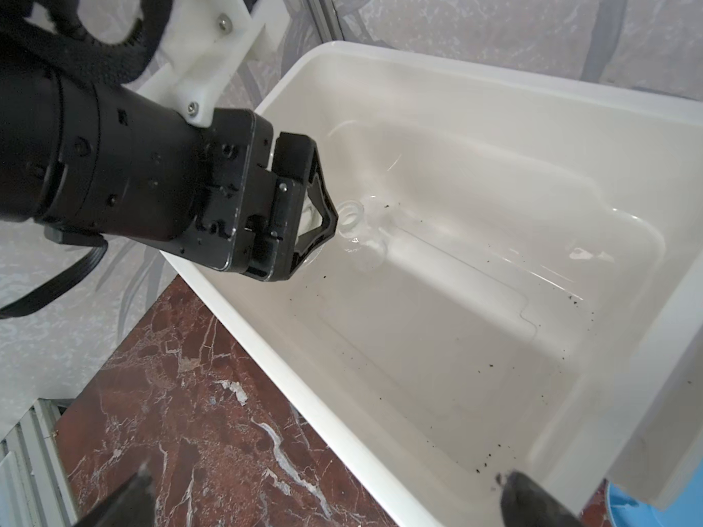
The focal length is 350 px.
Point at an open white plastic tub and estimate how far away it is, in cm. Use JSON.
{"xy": [457, 114], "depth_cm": 26.6}
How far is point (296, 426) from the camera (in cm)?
36.5
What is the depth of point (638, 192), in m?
0.209
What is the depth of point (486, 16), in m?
0.416
